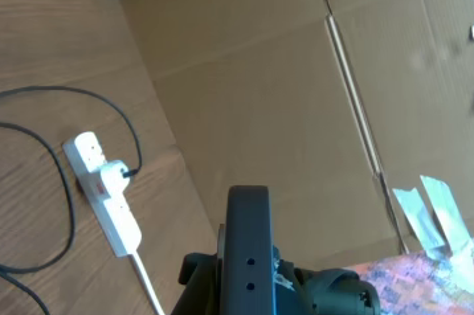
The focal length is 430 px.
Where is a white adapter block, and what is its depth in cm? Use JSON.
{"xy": [105, 183], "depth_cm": 64.5}
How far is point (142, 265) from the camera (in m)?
0.73
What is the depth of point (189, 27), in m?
0.98
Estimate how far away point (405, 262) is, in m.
1.04
